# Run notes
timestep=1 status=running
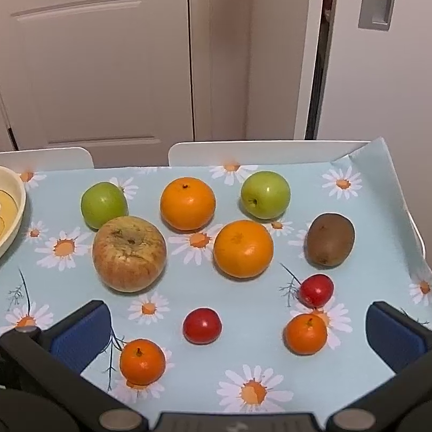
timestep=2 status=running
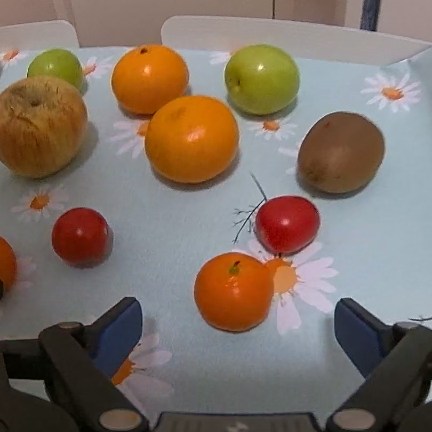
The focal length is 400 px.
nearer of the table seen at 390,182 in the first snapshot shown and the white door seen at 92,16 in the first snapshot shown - the table
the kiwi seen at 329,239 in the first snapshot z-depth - 39 cm
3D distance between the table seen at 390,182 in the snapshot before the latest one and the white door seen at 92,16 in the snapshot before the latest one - 113 cm
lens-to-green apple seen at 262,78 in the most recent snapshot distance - 27 cm
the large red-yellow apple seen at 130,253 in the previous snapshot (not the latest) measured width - 7 cm
